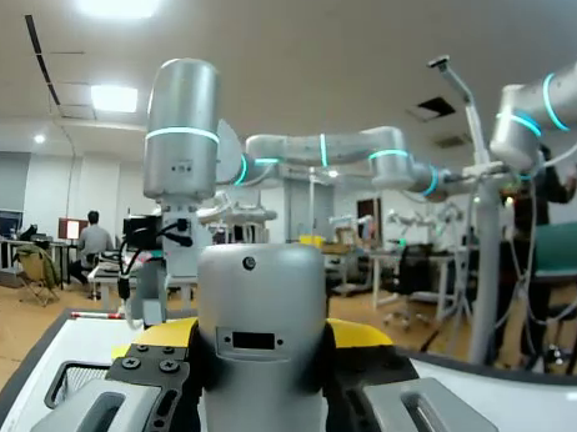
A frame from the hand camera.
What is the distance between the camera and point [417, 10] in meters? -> 1.37
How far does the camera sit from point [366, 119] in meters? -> 3.42
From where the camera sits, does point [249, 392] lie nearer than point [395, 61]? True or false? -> True
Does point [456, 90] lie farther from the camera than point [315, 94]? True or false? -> False
